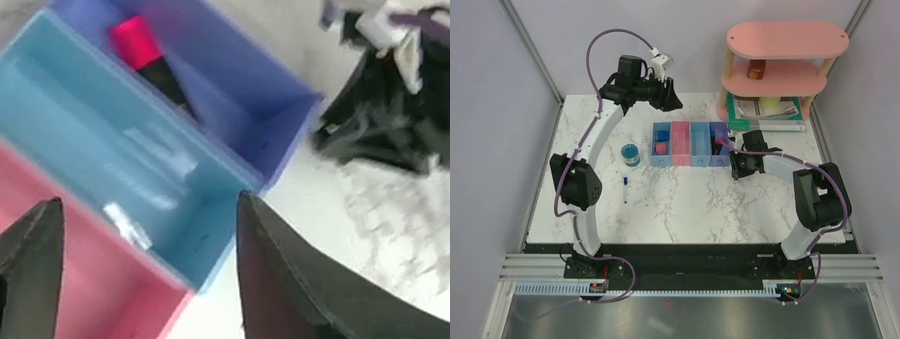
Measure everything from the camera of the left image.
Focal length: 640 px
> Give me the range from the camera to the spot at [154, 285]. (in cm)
Seen from the camera, the spot at [154, 285] lies at a depth of 37 cm.
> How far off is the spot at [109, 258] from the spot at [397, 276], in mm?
A straight line from the spot at [397, 276] to the spot at [109, 258] would be 229 mm long.
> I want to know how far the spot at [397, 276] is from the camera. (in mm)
From the viewpoint of this photo, the spot at [397, 276] is 498 mm away.
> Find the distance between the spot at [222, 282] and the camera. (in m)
The distance from the camera to the spot at [222, 282] is 0.44 m.
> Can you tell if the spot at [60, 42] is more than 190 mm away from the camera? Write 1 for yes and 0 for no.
1
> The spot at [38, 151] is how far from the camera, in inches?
The spot at [38, 151] sits 15 in from the camera.
